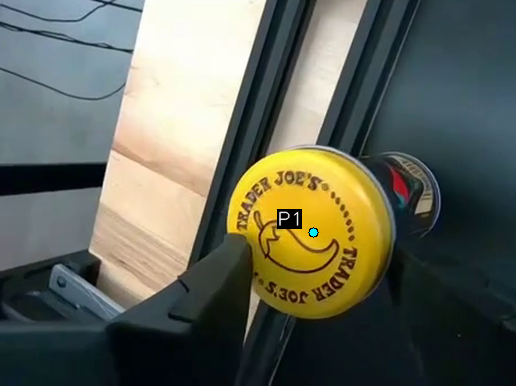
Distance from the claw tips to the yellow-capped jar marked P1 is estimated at two centimetres.
